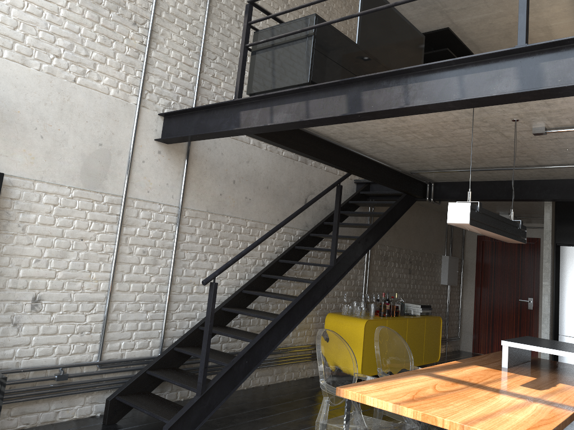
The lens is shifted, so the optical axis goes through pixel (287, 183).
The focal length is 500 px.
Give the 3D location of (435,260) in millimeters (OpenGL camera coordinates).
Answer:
(2622, -1363, -8741)

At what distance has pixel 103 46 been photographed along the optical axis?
3.98 m

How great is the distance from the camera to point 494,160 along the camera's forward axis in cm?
469

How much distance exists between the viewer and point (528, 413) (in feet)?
7.88

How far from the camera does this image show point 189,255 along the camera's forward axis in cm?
459

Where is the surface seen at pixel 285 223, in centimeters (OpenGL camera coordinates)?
(-1, -34, -422)

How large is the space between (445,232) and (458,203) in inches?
267

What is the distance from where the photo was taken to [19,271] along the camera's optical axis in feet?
11.4

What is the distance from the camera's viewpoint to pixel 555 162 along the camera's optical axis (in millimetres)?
4514

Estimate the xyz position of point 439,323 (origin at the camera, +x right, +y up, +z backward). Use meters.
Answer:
(2.23, -2.06, -7.25)

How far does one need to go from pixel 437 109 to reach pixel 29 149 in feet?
9.10

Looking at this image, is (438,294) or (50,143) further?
(438,294)

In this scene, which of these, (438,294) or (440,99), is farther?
(438,294)

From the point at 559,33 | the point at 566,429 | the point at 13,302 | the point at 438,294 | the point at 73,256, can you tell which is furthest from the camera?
the point at 438,294

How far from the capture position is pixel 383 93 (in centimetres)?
297

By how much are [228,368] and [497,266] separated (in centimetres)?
722

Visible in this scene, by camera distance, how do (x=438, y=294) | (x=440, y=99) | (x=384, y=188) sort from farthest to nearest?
1. (x=438, y=294)
2. (x=384, y=188)
3. (x=440, y=99)

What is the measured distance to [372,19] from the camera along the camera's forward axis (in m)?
4.60

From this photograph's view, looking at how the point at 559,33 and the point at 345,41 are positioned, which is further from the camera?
the point at 559,33

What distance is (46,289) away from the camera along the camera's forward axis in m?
3.60

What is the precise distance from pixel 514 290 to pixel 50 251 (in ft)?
26.9

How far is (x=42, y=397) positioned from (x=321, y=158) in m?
2.84

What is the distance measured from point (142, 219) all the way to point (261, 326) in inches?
74.7
